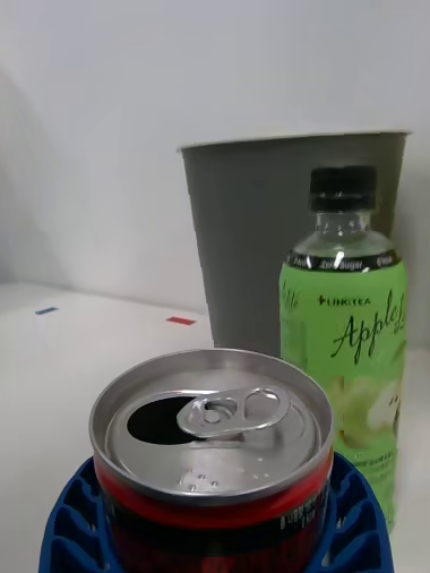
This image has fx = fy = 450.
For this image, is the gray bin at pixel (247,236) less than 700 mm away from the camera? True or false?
True.
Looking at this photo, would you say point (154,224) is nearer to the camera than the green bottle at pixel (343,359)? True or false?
False.
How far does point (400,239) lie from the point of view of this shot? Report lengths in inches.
About 18.9 in.
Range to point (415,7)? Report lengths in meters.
About 0.414 m.
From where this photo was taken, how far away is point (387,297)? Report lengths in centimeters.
About 20.0 cm.
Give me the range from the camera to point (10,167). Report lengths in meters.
About 0.863 m.
